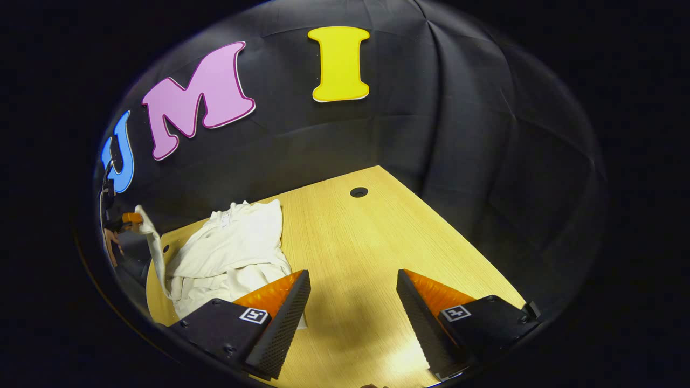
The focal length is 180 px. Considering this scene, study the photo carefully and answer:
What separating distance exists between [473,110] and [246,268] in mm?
788

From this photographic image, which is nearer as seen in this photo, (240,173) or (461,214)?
(240,173)

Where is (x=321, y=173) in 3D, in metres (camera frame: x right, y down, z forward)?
(-0.087, -0.100, 0.588)

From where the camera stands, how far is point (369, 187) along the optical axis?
52.6 centimetres

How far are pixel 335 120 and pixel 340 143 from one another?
0.292 ft

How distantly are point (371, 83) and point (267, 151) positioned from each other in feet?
1.30

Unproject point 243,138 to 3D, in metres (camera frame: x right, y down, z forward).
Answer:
(-0.289, -0.190, 0.394)

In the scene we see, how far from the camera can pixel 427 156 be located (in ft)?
1.84

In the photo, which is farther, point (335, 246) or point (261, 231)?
point (261, 231)

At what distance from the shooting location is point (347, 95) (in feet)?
1.36

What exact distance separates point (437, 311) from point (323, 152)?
538 millimetres

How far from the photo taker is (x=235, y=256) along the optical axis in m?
0.33

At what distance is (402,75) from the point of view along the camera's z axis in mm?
414

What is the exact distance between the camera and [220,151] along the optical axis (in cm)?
38.6

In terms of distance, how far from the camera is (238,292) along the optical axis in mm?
239

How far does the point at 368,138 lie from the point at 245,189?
46.8cm

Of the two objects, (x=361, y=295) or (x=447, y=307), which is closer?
(x=447, y=307)

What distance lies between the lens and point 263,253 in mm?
341

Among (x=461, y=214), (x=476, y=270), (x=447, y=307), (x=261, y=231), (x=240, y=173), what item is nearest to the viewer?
(x=447, y=307)

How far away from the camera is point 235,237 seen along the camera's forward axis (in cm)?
40.1

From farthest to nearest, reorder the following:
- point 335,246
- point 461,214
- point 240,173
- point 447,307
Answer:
point 461,214 → point 240,173 → point 335,246 → point 447,307

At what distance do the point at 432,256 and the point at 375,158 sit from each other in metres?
0.45

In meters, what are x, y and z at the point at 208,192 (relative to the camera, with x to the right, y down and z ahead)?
(-0.475, -0.026, 0.455)
